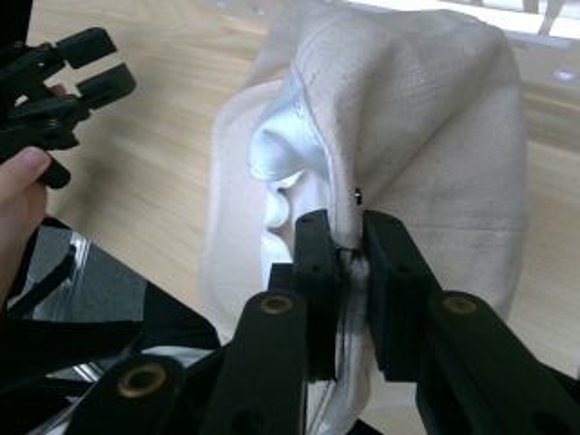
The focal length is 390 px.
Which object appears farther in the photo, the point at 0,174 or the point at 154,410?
the point at 0,174

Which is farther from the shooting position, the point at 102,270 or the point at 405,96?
the point at 102,270

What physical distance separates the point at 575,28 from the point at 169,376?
0.263 m

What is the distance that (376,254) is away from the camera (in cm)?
8.9

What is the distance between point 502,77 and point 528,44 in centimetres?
2.6

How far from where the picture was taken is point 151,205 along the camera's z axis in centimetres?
37.6

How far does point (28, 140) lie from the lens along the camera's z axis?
28.9 cm

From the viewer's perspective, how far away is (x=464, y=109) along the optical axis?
157 mm

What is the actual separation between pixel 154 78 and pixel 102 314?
1264 mm

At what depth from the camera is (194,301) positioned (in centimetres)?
35.2

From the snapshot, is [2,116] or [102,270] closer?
[2,116]

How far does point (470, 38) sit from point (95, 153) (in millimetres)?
379

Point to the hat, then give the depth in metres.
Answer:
(399,147), 0.137 metres

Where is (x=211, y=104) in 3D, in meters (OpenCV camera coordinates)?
(-0.066, -0.096, 0.337)

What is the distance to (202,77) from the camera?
341 mm

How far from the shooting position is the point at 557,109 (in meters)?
0.213

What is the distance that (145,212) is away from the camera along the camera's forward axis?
37.9 cm

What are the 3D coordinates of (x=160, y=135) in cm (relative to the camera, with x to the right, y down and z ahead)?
(-11.8, -7.6, 36.8)
